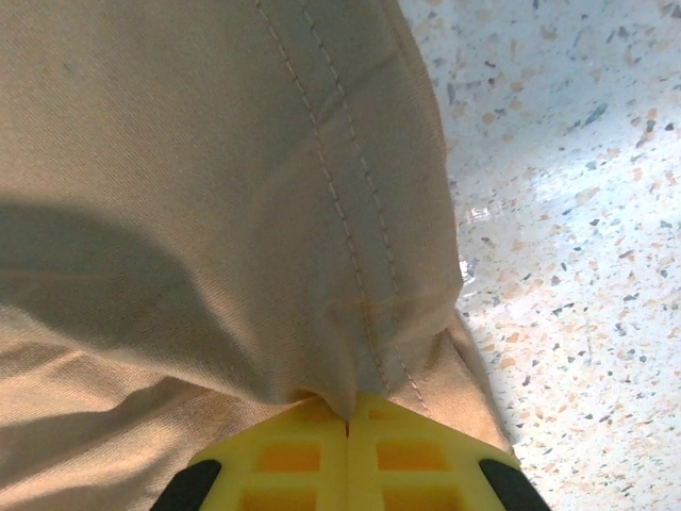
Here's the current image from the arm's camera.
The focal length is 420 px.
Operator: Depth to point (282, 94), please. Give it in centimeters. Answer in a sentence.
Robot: I'd say 7 centimeters.
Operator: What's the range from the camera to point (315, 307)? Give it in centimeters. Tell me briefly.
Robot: 8 centimeters, roughly.
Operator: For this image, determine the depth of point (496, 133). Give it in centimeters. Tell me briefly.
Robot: 8 centimeters from the camera.
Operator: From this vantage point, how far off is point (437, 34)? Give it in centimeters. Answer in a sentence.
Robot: It's roughly 7 centimeters from the lens.
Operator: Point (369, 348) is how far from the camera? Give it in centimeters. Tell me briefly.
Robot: About 9 centimeters from the camera.
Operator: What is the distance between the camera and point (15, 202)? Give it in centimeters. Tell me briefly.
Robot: 7 centimeters from the camera.
